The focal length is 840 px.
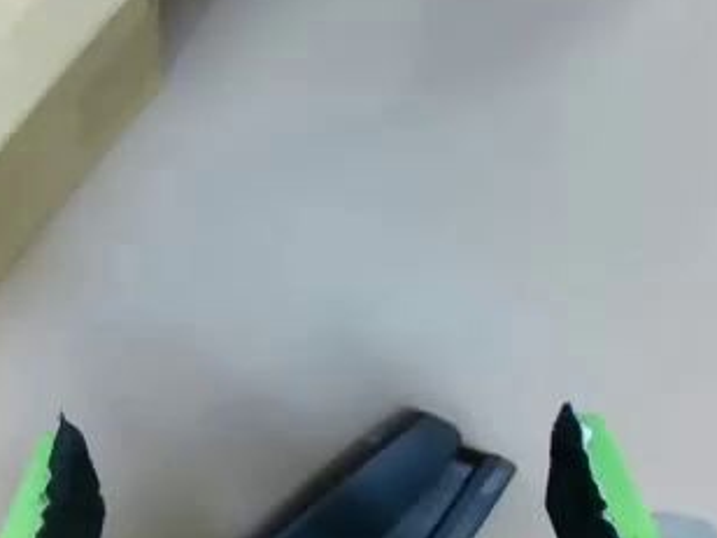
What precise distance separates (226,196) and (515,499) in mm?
134

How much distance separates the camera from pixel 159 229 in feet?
0.82

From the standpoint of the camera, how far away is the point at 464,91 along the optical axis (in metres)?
0.27

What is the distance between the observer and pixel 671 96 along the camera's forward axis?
0.29 metres

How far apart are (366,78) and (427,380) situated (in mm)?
98

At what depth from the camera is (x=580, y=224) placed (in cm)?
27.8

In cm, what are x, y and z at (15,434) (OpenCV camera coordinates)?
(-10.2, 5.1, 23.6)

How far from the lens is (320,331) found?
25.8cm

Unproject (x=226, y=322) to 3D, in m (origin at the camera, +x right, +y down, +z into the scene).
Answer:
(-0.039, 0.016, 0.252)

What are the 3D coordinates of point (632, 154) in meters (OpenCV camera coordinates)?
(0.096, -0.038, 0.284)

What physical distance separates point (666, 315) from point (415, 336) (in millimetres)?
92

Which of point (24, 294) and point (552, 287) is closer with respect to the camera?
point (24, 294)

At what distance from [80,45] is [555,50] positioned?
0.17 meters

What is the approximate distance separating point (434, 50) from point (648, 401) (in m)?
0.14

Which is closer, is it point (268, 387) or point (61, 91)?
point (61, 91)

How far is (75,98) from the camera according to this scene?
0.600 ft

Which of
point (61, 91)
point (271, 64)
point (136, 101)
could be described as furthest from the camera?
point (271, 64)

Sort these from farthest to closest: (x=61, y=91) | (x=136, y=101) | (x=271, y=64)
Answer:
(x=271, y=64) → (x=136, y=101) → (x=61, y=91)

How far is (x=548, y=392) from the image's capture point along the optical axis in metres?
0.27

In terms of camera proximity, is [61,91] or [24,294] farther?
[24,294]

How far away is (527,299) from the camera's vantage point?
0.893 ft

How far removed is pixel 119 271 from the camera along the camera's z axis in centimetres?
24.6

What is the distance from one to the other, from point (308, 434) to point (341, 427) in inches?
0.40
